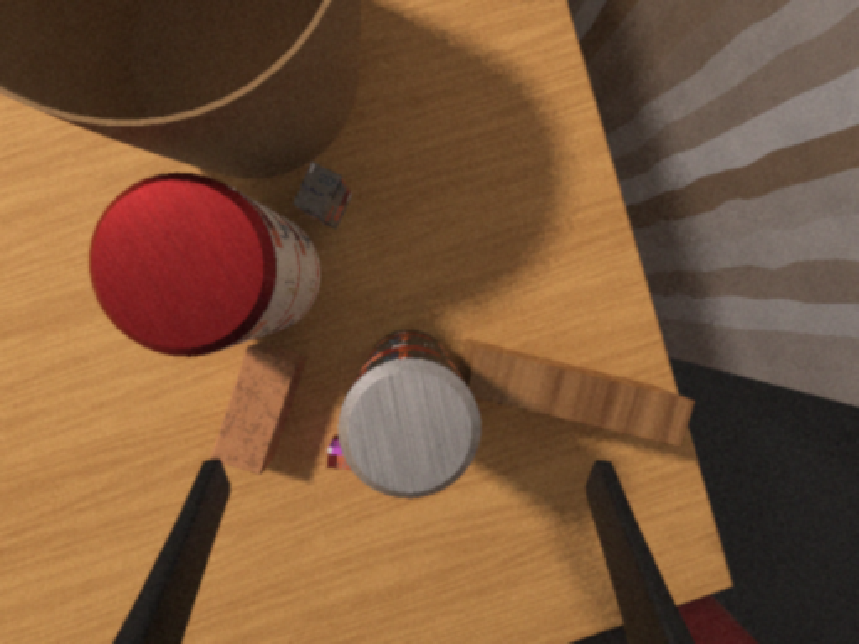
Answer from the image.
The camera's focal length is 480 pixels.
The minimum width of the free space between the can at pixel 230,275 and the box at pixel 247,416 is 5 millimetres.
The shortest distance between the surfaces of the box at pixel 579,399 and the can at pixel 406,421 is 4 millimetres.
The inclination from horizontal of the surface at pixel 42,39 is 85 degrees.
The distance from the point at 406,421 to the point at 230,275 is 91 millimetres.
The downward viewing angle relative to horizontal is 85 degrees.
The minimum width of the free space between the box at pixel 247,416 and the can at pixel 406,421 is 37 millimetres.
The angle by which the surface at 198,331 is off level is 0 degrees.
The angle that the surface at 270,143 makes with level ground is 85 degrees.
